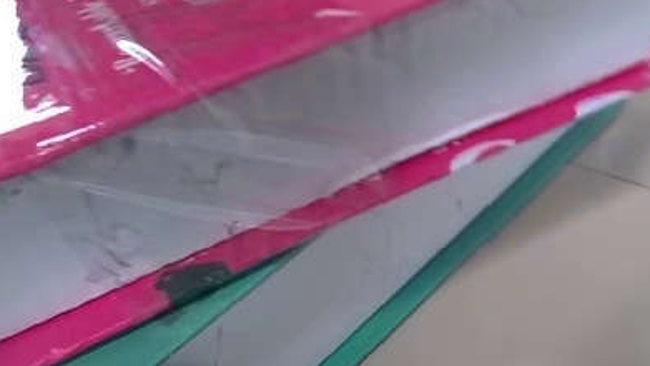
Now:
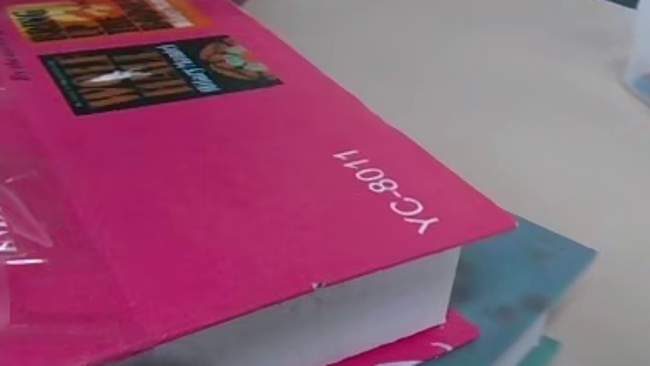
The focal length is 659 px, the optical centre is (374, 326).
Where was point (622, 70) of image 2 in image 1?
out of view
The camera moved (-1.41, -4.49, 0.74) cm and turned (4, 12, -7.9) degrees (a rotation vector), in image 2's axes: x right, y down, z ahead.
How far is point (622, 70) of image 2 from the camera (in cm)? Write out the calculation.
Same point in image 1: out of view, so can't triangulate
Depth: about 36.2 cm
